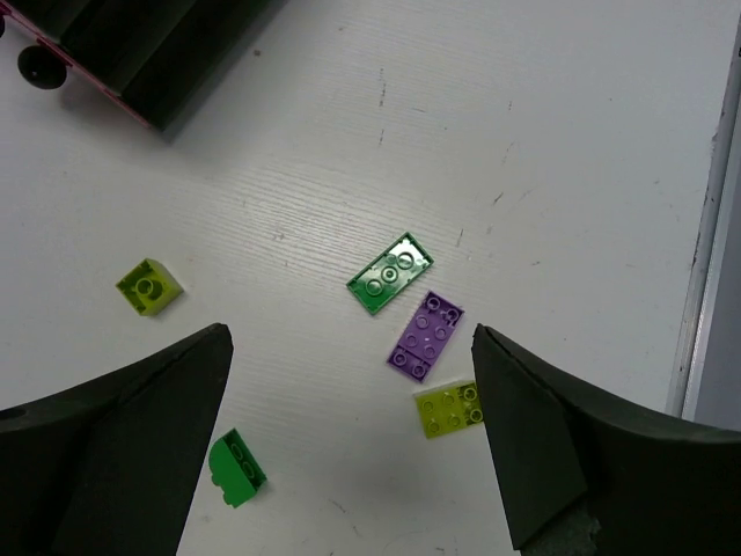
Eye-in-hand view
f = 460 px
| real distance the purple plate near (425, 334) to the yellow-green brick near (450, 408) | 5.8 cm |
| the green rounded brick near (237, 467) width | 3.4 cm |
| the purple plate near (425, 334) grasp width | 3.1 cm |
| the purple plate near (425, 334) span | 6.5 cm |
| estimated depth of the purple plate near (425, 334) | 33.9 cm |
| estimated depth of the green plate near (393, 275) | 35.8 cm |
